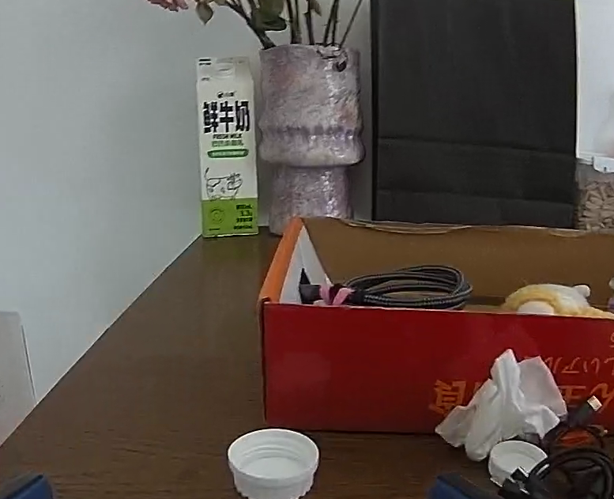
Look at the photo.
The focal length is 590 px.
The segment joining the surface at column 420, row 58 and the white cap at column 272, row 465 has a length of fifty-seven centimetres.
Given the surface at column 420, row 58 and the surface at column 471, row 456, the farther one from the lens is the surface at column 420, row 58.
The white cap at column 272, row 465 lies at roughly twenty-five centimetres from the camera.
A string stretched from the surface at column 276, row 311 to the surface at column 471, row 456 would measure twelve centimetres.
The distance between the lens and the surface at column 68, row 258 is eighty-nine centimetres.
